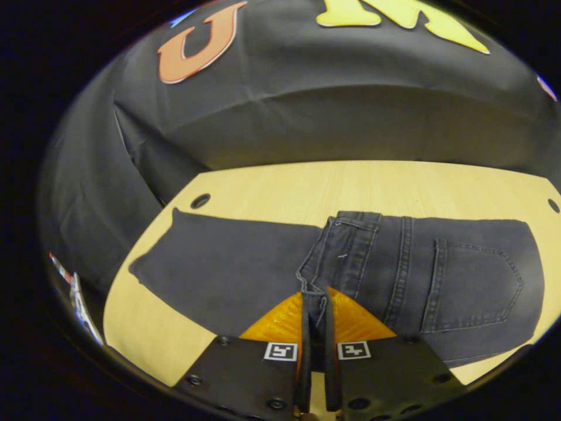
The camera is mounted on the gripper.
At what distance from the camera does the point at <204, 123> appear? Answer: 41.9 cm.
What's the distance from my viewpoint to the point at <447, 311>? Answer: 9.7 cm.
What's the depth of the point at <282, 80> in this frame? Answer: 28.4 cm.
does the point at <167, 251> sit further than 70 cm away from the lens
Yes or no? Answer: No.
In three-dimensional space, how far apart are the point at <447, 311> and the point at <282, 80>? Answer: 46.5 cm.
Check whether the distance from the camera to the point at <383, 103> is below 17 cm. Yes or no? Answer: No.
